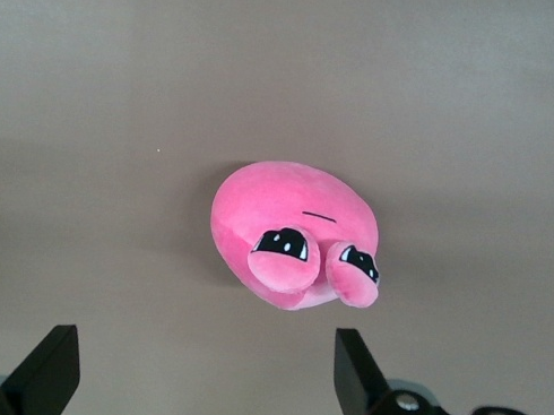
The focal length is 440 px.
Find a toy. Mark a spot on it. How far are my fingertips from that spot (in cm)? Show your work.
Where the fingertips would meet: pixel (211, 339), depth ~ 16.4 cm
Toy: pixel (294, 232), depth ~ 39.0 cm
Ahead = object depth - fingertip depth = 39.0 - 16.4 = 22.6 cm
Right of the fingertips ~ 5.9 cm
Down from the fingertips ~ -1.4 cm
Straight-line distance = sqrt(ahead**2 + right**2 + down**2) = sqrt(22.6**2 + 5.9**2 + (-1.4)**2) = 23.4 cm
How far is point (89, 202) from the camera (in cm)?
54.9
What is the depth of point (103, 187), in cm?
54.5
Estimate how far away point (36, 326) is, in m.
0.58
